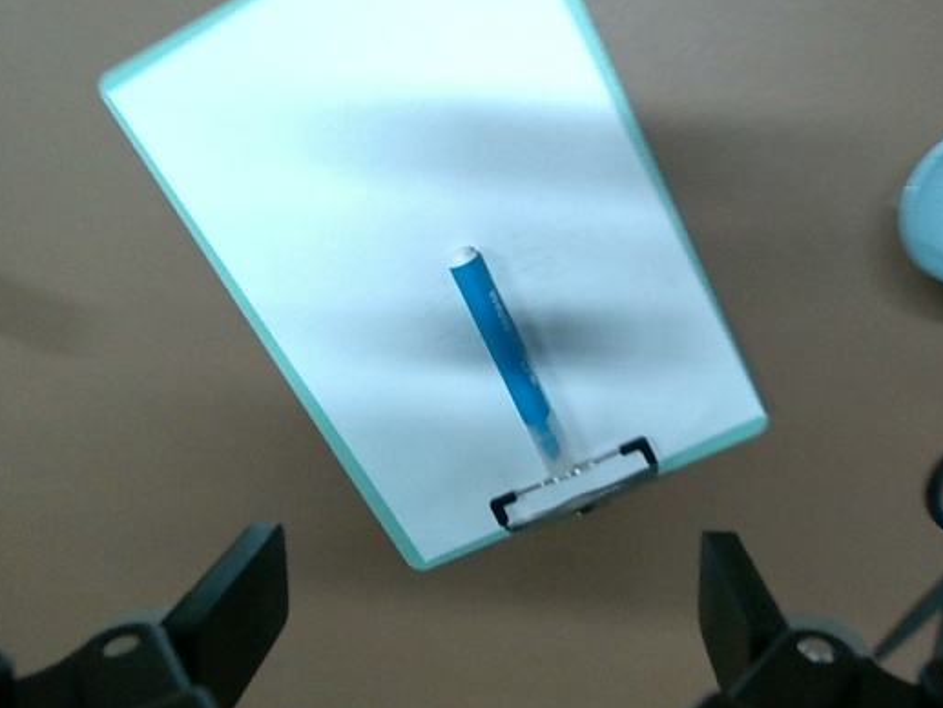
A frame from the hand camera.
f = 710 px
Which would be closer to the fingertips, the blue marker located at (482, 298) or the clipboard located at (405, 101)?
[a] the clipboard
[b] the blue marker
Answer:
[b]
